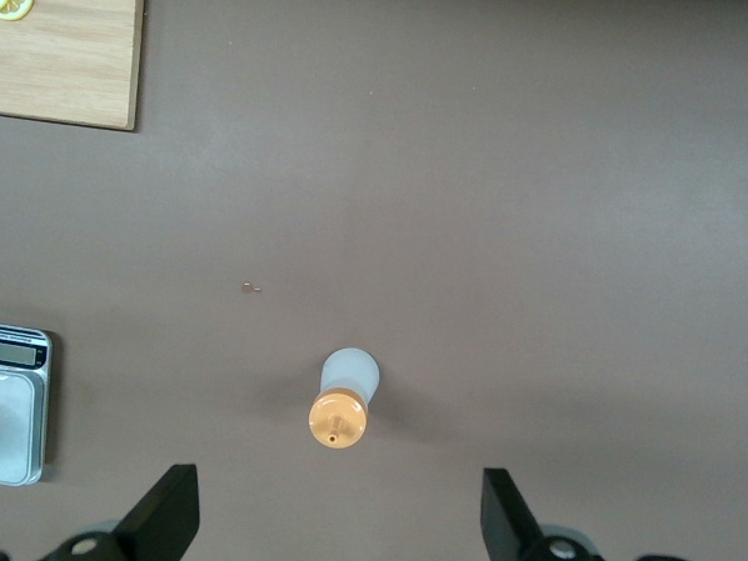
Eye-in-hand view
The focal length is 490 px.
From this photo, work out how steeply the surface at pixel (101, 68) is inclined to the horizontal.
roughly 1 degree
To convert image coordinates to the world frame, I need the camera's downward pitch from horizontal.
roughly 85 degrees
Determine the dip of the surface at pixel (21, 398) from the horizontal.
roughly 1 degree
